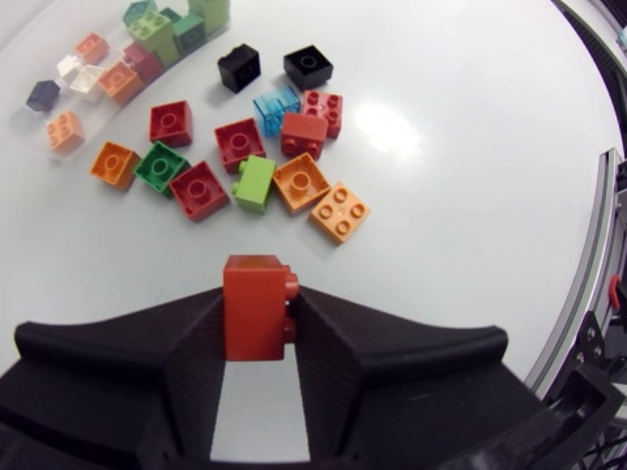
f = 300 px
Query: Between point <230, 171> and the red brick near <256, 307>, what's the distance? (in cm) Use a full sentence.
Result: The 3D distance between point <230, 171> and the red brick near <256, 307> comes to 14.7 cm.
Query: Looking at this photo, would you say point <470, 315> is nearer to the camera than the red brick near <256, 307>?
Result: no
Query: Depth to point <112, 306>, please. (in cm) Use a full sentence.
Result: Point <112, 306> lies at roughly 19.2 cm from the camera.
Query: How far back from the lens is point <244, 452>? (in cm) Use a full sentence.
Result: From where the picture was taken, point <244, 452> is about 18.6 cm away.
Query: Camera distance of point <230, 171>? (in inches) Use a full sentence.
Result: The z-distance from the camera to point <230, 171> is 8.3 in.
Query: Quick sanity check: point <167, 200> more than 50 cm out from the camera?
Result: no
